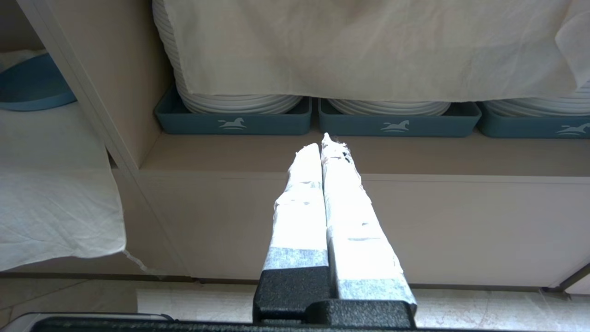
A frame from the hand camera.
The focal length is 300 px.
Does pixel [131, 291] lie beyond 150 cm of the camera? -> No.
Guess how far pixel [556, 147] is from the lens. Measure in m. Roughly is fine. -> Around 0.46 m.
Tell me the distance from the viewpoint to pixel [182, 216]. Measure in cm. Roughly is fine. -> Around 50 cm.
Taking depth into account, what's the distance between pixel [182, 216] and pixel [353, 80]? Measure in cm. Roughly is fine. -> Around 35 cm.
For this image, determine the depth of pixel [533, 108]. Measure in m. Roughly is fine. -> Around 0.45 m.
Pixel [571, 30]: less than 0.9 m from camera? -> Yes.
